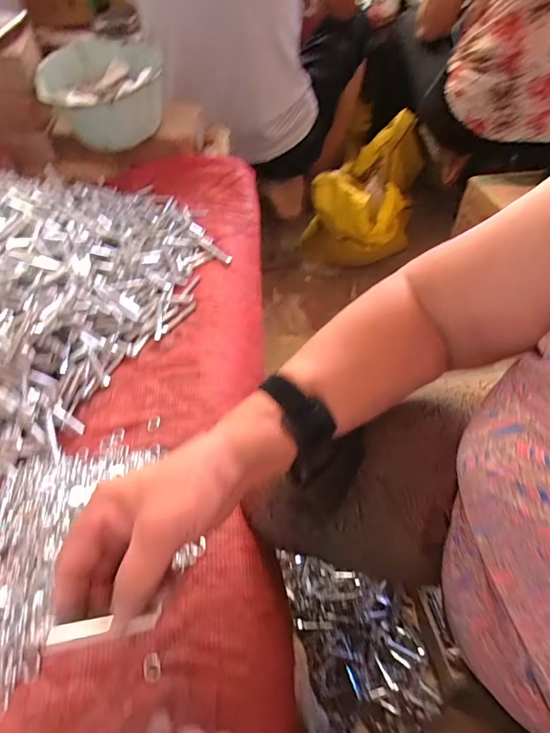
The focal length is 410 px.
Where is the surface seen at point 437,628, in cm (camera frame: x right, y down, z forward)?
(24.8, 39.9, 62.7)

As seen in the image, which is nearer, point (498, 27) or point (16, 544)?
point (16, 544)

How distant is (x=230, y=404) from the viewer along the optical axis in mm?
445

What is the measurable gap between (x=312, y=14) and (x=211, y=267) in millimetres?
892

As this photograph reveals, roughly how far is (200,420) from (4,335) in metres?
0.22

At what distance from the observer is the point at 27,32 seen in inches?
24.78

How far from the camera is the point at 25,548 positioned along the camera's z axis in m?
0.34

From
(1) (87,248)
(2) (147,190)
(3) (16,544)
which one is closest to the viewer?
(3) (16,544)

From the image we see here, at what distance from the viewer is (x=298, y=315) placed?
1.09m

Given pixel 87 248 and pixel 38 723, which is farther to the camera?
pixel 87 248

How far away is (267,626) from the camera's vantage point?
0.33m

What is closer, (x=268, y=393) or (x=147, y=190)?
(x=268, y=393)

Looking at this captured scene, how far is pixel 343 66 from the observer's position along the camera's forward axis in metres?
1.08

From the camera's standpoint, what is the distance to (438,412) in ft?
1.19

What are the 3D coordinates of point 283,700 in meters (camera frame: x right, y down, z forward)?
(0.006, 0.246, 0.304)

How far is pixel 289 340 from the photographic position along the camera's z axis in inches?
37.51

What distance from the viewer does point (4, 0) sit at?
1158 mm

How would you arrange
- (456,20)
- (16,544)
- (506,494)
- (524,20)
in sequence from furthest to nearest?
(456,20) > (524,20) > (16,544) > (506,494)

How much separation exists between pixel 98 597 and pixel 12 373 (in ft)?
0.88

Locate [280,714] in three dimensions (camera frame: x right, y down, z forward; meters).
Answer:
(0.004, 0.250, 0.296)

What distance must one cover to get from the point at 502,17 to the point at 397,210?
0.42 m

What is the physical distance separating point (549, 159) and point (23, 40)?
1.10 metres

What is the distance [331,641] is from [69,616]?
0.51 meters
